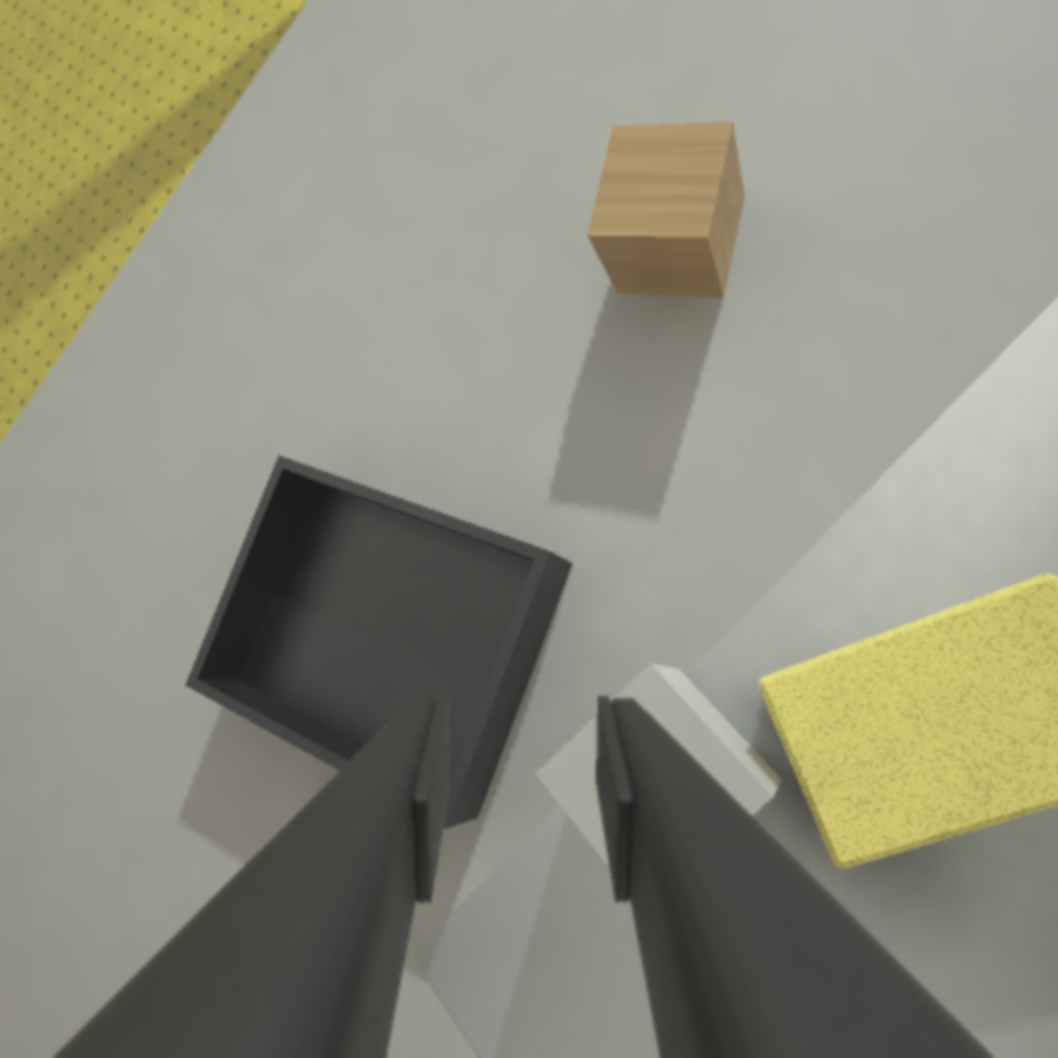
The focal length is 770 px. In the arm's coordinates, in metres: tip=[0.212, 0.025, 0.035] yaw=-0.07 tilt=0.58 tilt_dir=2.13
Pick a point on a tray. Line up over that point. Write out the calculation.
Tray: at (378, 624)
Spot straight below the gripper: (673, 718)
Gap right in the picture ≈ -0.132 m
Gap up in the picture ≈ 0.036 m
Picture right, in the arm's axes = (cos(yaw), sin(yaw)) = (cos(-0.07), sin(-0.07)) = (0.998, -0.070)
Picture up, in the arm's axes = (-sin(yaw), cos(yaw)) = (0.070, 0.998)
Move = gap right × picture right + gap up × picture up = -0.132 × (0.998, -0.070) + 0.036 × (0.070, 0.998) = (-0.129, 0.045) m
Goal = tip + move = (0.212, 0.025) + (-0.129, 0.045) = (0.083, 0.070) m
Length of the move = √((-0.129)² + 0.045²) = 0.137 m
Lined up to begin with (within 0.02 m)? 0.137 ≥ 0.02, so no
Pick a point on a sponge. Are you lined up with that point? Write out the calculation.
Sponge: at (957, 724)
Spot straight below the gripper: (673, 718)
Gap right in the picture ≈ 0.078 m
Gap up in the picture ≈ -0.001 m
Picture right, in the arm's axes = (cos(yaw), sin(yaw)) = (cos(-0.07), sin(-0.07)) = (0.998, -0.070)
Picture up, in the arm's axes = (-sin(yaw), cos(yaw)) = (0.070, 0.998)
Move = gap right × picture right + gap up × picture up = 0.078 × (0.998, -0.070) + (-0.001) × (0.070, 0.998) = (0.078, -0.006) m
Goal = tip + move = (0.212, 0.025) + (0.078, -0.006) = (0.290, 0.019) m
Length of the move = √(0.078² + (-0.006)²) = 0.078 m
Lined up (within 0.02 m)? 0.078 ≥ 0.02, so no
